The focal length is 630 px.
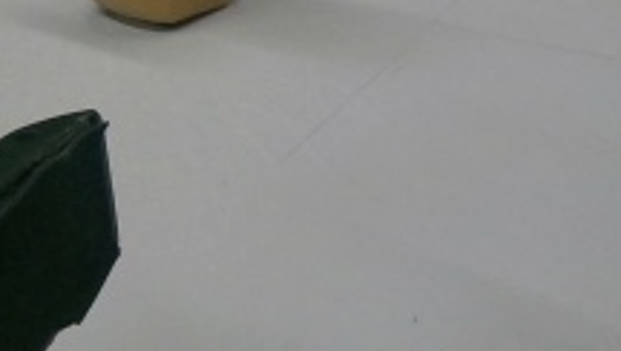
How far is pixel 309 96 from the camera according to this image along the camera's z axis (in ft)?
0.912

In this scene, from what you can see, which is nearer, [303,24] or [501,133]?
[501,133]

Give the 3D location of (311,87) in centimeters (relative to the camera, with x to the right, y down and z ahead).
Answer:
(0.1, -4.0, 28.4)

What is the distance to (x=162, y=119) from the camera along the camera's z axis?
0.889 feet

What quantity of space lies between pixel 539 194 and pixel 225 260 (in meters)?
0.109

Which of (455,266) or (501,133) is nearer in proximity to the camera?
(455,266)

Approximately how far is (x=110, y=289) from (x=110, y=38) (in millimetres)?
181

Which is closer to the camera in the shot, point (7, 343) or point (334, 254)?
point (7, 343)

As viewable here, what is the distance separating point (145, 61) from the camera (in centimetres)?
31.5

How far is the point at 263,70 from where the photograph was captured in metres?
0.300

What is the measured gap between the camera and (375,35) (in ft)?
1.047

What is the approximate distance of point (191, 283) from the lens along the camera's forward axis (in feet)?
0.648

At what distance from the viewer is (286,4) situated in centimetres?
35.9

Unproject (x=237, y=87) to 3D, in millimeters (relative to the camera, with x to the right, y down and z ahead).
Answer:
(-33, -40, 288)

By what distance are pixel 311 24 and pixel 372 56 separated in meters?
0.051

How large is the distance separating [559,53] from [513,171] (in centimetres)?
10.0

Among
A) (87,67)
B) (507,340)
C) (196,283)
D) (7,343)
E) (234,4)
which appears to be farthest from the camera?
(234,4)

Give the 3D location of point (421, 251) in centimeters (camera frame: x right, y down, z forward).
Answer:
(3.6, 2.4, 20.0)

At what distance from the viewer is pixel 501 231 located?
0.668 ft

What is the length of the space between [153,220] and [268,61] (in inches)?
4.53

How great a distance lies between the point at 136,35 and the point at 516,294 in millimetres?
244

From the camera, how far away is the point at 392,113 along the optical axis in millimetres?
262

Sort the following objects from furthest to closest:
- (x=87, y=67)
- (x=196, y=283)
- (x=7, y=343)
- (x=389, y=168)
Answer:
1. (x=87, y=67)
2. (x=389, y=168)
3. (x=196, y=283)
4. (x=7, y=343)
